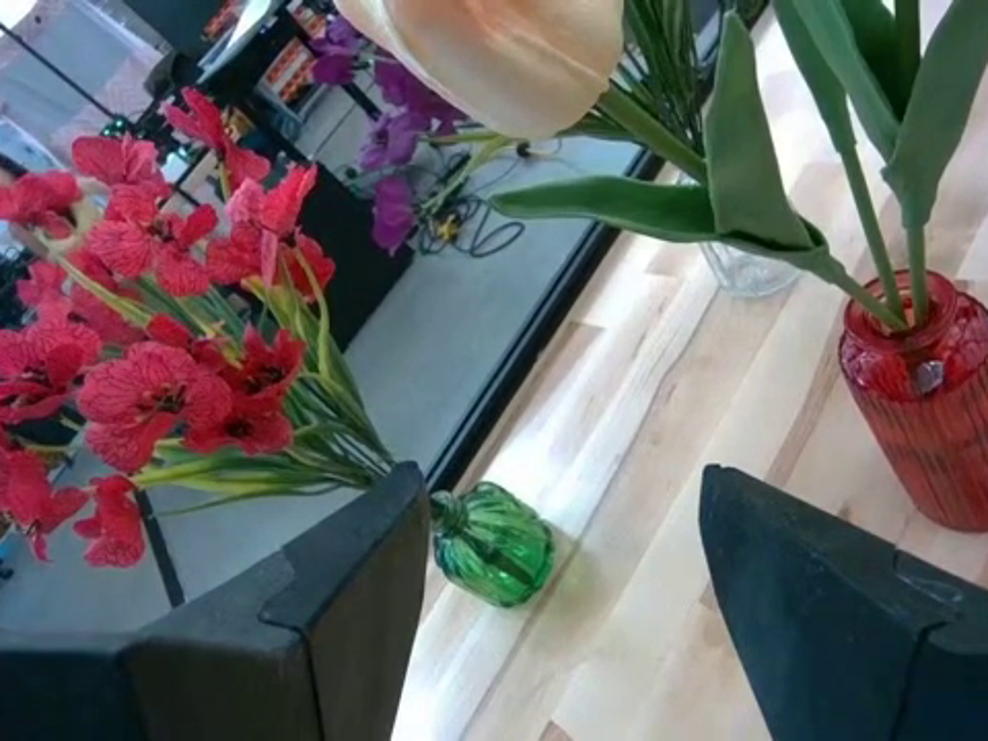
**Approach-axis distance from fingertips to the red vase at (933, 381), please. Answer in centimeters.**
About 11.8 cm

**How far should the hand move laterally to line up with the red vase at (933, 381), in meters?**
0.137 m right

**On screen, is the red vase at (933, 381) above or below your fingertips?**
Above

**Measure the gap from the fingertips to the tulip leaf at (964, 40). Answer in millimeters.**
About 130 mm

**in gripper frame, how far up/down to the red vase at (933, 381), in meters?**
0.024 m down

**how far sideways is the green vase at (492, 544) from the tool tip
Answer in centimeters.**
1.9 cm left

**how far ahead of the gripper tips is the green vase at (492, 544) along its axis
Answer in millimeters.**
About 253 mm

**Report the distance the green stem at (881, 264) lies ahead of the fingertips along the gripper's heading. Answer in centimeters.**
About 12.8 cm

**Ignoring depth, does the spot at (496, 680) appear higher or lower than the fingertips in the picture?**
Lower

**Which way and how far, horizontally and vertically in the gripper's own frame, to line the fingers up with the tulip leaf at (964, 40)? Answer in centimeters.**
8.7 cm right and 7.5 cm up

